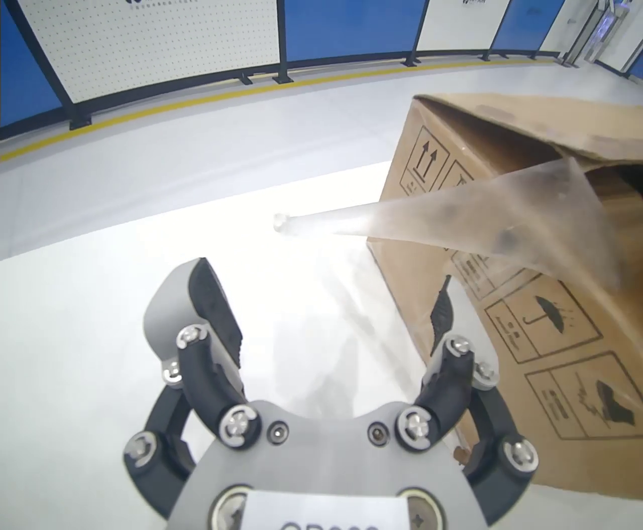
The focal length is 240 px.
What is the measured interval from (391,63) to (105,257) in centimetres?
298.1

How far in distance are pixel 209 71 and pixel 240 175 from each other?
3.549 feet

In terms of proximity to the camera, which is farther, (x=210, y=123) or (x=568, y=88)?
(x=568, y=88)

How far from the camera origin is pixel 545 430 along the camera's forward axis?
11.2 cm

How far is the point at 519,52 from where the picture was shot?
2.887m

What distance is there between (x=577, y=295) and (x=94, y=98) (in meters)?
2.344

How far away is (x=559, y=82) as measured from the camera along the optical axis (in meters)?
2.787

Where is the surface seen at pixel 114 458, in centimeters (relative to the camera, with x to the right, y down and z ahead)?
(-16.3, 14.8, 16.7)

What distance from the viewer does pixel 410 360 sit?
22.1cm

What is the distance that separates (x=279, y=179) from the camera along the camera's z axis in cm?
126.8

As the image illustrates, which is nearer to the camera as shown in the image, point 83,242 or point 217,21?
point 83,242

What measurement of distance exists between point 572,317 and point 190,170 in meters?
1.525

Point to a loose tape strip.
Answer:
(452, 221)

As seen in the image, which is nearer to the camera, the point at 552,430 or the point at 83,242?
the point at 552,430

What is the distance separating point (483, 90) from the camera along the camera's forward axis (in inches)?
86.66

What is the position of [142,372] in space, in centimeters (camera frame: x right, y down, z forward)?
(-16.1, 9.3, 19.9)

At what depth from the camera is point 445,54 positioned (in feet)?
8.064

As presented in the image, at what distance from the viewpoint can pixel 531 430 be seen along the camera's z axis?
12.1 centimetres
